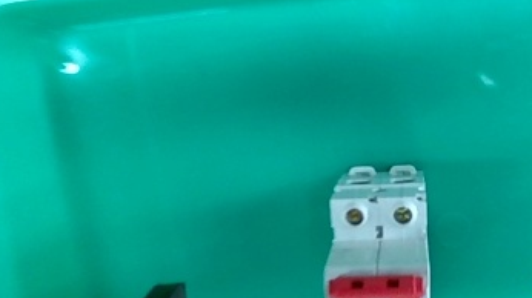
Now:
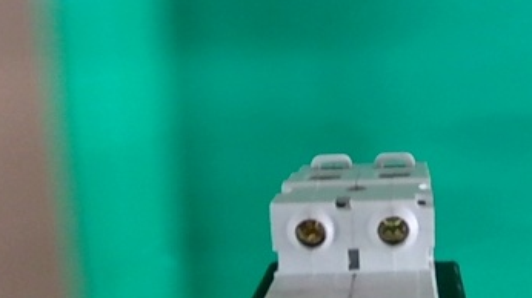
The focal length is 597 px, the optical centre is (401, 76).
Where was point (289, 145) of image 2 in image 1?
[158, 204]
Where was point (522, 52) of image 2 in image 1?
[335, 96]
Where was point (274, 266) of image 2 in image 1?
on the gripper
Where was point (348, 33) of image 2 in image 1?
[190, 102]
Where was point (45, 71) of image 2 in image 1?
out of view
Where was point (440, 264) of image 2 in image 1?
on the gripper
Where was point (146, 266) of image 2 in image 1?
out of view
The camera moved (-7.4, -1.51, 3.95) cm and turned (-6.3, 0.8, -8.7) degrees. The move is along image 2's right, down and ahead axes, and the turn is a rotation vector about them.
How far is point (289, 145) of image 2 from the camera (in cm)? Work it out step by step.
Match in image 1: (158, 204)
Lens distortion: small
Without the rotation = (158, 204) rotated by (6.3, -0.8, 8.7) degrees = (140, 99)
Disparity in x = 140 - 289 = -149 px
Pixels from centre = 140 - 401 = -261 px
Depth = (focal length * move right - pixels from centre * move ahead) / disparity = (597 * (-7.4) - (-261) * 3.95) / (-149) = (-4417.8 - (-1030.95)) / (-149) = -3386.85 / (-149) = 22.7 cm
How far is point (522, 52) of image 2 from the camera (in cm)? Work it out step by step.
Match in image 1: (335, 96)
Lens distortion: small
Without the rotation = (335, 96) rotated by (6.3, -0.8, 8.7) degrees = (329, 20)
Disparity in x = 329 - 522 = -193 px
Pixels from centre = 329 - 401 = -72 px
Depth = (focal length * move right - pixels from centre * move ahead) / disparity = (597 * (-7.4) - (-72) * 3.95) / (-193) = (-4417.8 - (-284.4)) / (-193) = -4133.4 / (-193) = 21.4 cm
